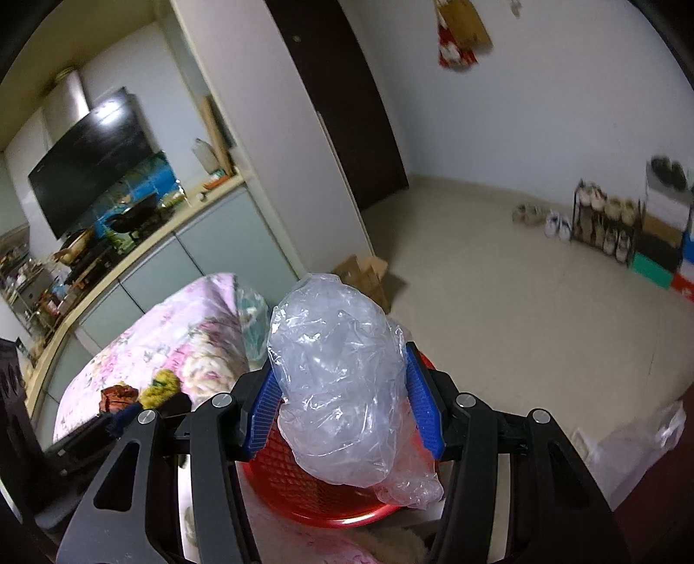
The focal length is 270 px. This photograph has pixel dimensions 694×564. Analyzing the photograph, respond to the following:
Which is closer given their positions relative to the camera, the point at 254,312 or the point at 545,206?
the point at 254,312

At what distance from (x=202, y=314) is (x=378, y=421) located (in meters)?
0.41

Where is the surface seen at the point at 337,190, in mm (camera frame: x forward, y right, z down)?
(1016, -28, -376)

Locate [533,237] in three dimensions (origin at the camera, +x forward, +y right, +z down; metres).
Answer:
(1.194, 1.048, -0.263)

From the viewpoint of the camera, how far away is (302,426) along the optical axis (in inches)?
3.89

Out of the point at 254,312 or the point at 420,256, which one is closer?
the point at 254,312

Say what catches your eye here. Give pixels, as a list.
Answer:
- crumpled clear plastic bag (338,390)
- TV (91,160)
- shoe rack (607,225)

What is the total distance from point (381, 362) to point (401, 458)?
64 millimetres

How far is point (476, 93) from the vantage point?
46.59 inches

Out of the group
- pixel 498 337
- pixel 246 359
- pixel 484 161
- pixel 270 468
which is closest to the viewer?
pixel 270 468

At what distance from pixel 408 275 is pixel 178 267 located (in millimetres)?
1122

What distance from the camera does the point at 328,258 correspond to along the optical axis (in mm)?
1124

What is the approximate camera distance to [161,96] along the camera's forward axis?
1.01 m

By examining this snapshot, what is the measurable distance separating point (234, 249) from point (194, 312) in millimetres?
788

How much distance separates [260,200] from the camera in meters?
1.00

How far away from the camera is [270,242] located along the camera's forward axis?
1239 mm

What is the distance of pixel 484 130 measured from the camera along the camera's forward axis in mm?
1351

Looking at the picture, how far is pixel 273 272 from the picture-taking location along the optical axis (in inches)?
51.47
